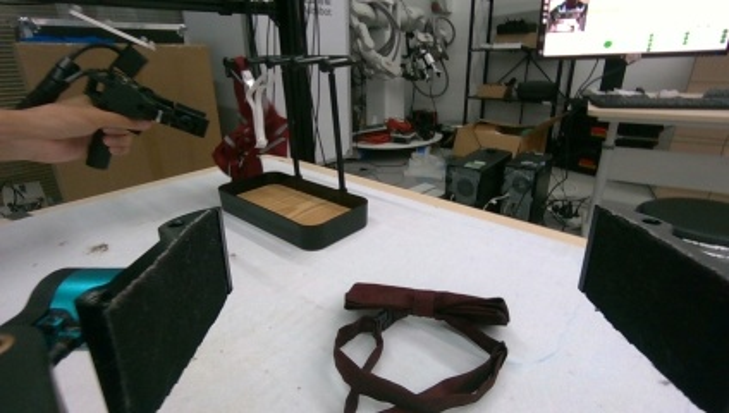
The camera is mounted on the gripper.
In this picture, how far from the camera is the point at x=554, y=348?
26.0 centimeters

Find the depth of the point at x=379, y=302.
27.2 centimeters

Are the camera and the point at x=497, y=300 separated by more than 11 centimeters? (yes/no)
yes

Where along the depth axis is the point at x=138, y=128, counting from the camera?
42.6 centimeters

Quick one: depth of the point at x=373, y=150?
318.5 centimeters

Say which is nearer to the lens: the point at x=508, y=166 or the point at x=380, y=97.
the point at x=508, y=166

Say how far the point at x=373, y=150 is from the point at x=508, y=166.
162.1 centimeters

